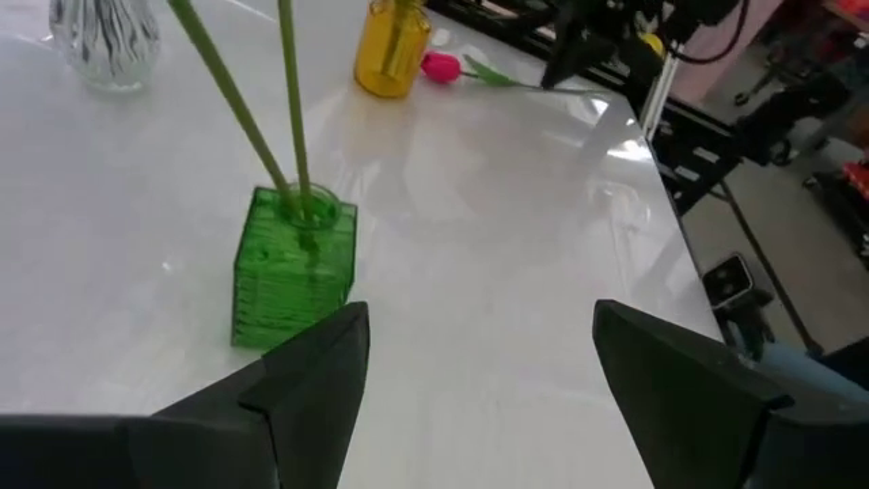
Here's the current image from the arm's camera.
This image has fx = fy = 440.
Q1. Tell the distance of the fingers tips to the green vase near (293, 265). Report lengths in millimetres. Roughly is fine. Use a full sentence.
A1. The distance from the fingertips to the green vase near (293, 265) is 111 millimeters.

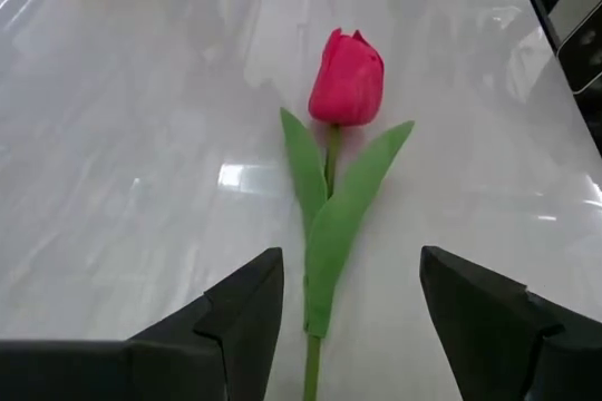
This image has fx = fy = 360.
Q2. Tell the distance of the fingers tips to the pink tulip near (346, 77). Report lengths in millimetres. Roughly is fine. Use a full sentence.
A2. The distance from the fingertips to the pink tulip near (346, 77) is 88 millimeters.

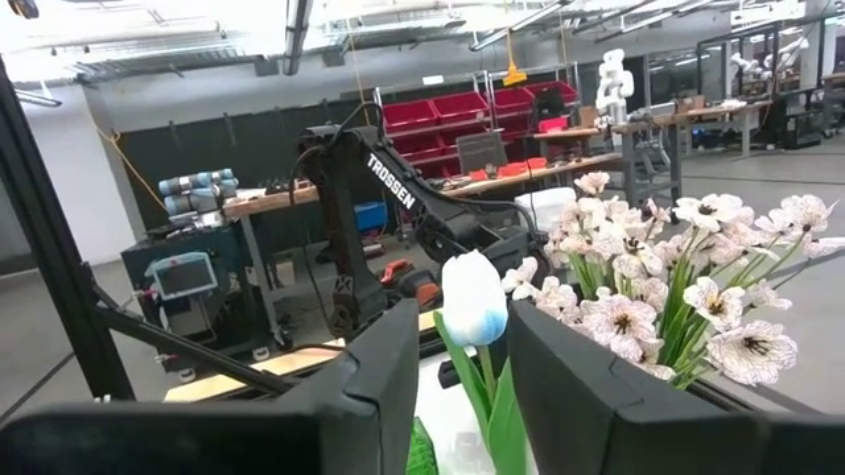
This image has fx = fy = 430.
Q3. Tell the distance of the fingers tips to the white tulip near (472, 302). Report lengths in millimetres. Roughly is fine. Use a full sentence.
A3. The distance from the fingertips to the white tulip near (472, 302) is 96 millimeters.

